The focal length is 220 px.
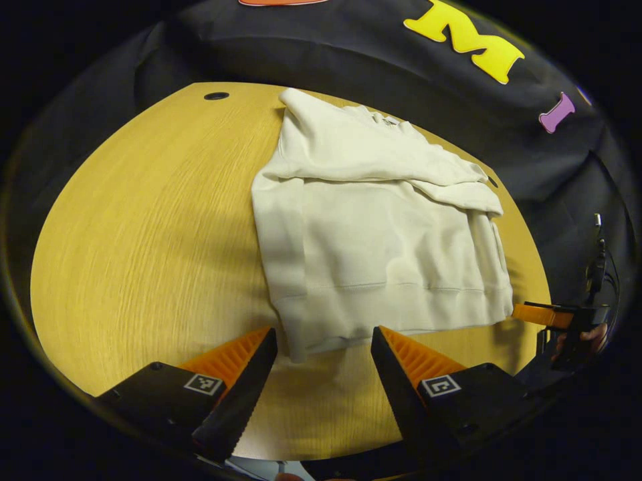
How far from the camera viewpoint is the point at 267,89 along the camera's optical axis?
36.1cm

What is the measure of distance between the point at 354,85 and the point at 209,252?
479mm

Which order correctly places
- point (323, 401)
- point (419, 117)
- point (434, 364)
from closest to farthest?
1. point (434, 364)
2. point (323, 401)
3. point (419, 117)

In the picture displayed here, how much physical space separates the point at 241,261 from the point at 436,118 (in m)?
0.581

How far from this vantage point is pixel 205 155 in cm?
21.3

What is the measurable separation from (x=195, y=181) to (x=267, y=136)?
0.410ft

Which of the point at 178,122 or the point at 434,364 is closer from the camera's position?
the point at 434,364

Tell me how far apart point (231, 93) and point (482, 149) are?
0.697m

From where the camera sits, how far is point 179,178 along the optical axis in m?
0.187

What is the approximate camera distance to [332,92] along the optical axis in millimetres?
382

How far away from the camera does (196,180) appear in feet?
0.626

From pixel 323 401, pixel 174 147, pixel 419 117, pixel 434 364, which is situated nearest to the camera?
pixel 434 364

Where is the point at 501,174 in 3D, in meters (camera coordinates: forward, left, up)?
(0.514, -0.630, 0.270)

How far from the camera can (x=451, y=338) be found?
0.184 meters

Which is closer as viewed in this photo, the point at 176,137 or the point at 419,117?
the point at 176,137

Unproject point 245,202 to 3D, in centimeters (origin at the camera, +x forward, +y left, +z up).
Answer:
(19.3, 7.2, 4.1)

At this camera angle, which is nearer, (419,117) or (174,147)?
(174,147)

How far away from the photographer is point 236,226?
0.178 meters

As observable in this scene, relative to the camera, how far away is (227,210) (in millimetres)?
183

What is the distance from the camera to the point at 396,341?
0.349 feet

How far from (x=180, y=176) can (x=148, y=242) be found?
0.093m

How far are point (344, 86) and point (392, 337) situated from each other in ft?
1.717

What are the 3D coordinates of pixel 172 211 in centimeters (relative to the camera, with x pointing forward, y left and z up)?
(16.7, 14.1, 3.2)
